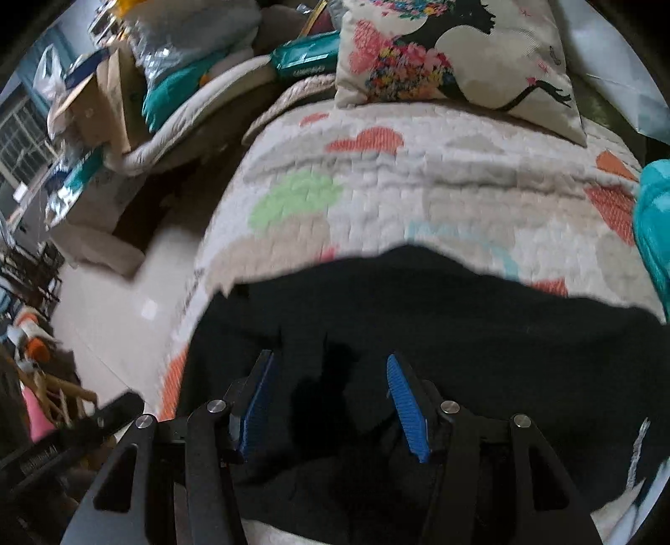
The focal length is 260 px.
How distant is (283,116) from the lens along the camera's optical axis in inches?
14.34

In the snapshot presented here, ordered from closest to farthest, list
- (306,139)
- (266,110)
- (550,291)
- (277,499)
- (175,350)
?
(277,499) → (550,291) → (175,350) → (306,139) → (266,110)

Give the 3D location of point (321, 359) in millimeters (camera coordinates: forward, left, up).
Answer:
(149, 6, -42)

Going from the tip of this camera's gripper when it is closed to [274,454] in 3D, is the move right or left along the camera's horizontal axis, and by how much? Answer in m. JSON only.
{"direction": "left", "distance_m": 0.036}

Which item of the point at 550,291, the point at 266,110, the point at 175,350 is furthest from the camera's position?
the point at 266,110

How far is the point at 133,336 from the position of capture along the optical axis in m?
0.730

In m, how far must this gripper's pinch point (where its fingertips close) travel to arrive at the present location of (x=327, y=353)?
0.024

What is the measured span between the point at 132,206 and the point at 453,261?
120.2cm

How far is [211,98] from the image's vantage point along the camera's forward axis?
339 millimetres

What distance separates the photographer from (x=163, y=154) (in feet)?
1.447

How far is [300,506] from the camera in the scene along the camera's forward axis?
0.112 m

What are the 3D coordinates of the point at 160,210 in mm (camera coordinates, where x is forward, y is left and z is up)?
(954, 783, 361)

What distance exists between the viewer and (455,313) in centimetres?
15.1

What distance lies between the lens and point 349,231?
21.6 cm

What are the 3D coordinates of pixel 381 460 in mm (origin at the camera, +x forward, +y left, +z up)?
(124, -29, -100)

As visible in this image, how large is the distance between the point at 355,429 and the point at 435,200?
0.640 feet

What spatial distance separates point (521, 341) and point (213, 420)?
17.0 centimetres

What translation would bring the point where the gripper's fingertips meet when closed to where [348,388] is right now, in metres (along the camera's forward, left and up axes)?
(0.014, -0.009, -0.022)

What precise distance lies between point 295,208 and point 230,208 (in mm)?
100

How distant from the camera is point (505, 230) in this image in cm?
17.9

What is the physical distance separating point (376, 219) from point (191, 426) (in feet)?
0.661

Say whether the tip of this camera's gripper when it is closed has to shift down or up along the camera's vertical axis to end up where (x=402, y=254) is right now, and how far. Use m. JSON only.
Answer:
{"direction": "up", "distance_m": 0.060}

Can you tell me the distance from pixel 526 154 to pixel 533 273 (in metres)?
0.154

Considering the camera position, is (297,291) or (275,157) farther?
(275,157)

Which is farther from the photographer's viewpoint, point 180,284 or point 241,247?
point 180,284

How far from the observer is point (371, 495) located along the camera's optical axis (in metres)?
0.112

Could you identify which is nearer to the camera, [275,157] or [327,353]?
[327,353]
